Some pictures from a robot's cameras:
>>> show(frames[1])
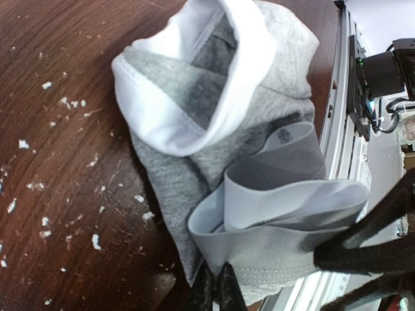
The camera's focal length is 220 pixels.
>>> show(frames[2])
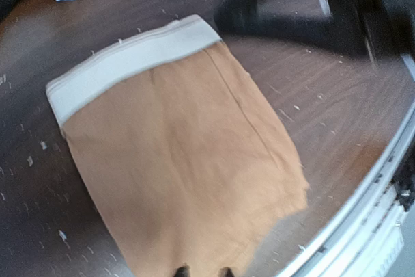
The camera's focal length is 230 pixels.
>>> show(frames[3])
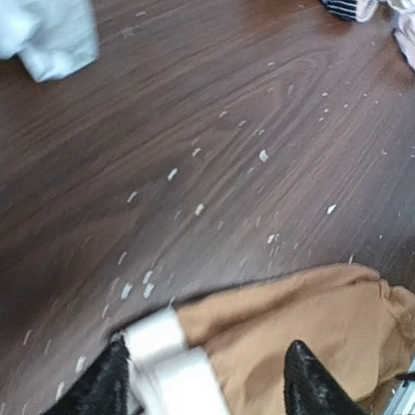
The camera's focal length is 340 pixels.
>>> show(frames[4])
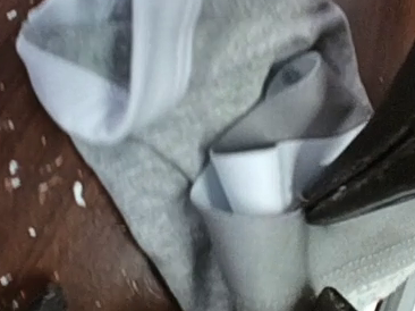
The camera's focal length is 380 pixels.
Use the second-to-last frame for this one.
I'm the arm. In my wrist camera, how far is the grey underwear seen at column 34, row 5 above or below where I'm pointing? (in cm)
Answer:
I'd say 10.7 centimetres up.
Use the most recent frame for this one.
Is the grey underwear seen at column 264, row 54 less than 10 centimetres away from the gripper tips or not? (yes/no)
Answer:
yes
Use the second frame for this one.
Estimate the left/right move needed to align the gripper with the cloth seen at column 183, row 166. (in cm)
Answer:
Just about 1.9 centimetres to the left.
